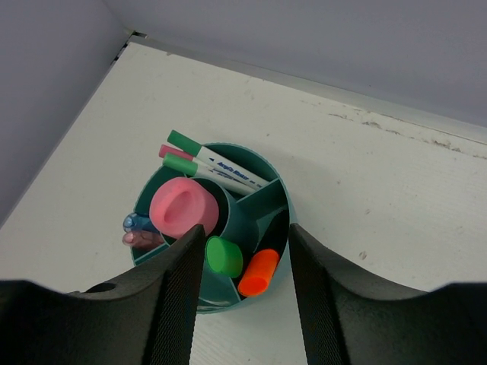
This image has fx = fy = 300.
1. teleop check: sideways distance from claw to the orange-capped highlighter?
right: 0.3 inches
